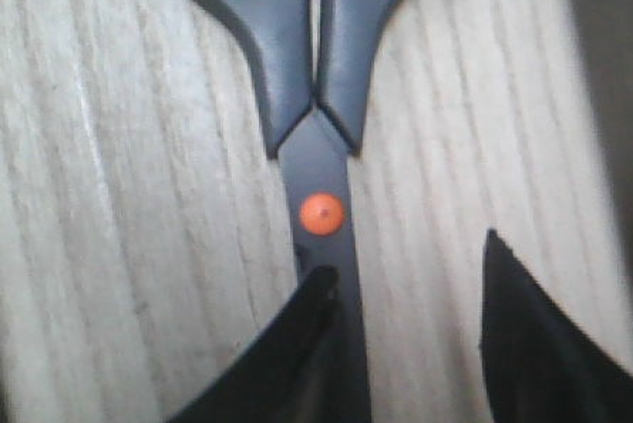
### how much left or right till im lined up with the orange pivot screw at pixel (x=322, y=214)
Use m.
0.023 metres left

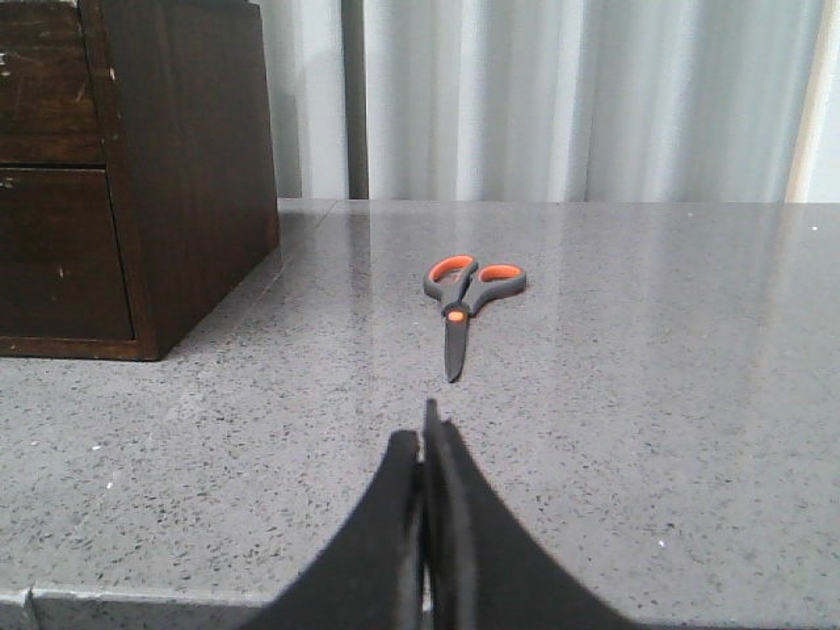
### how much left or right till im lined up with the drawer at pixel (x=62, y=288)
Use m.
0.204 metres left

